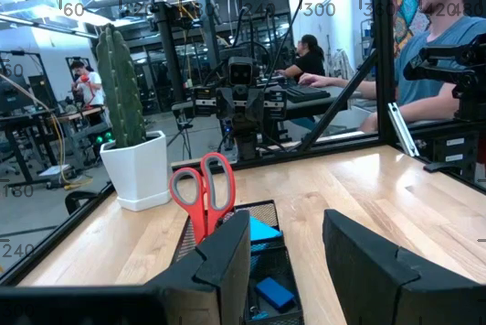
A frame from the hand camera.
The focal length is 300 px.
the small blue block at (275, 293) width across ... 25 millimeters.
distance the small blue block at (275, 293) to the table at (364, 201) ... 267 millimeters.
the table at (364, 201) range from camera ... 517 millimeters.
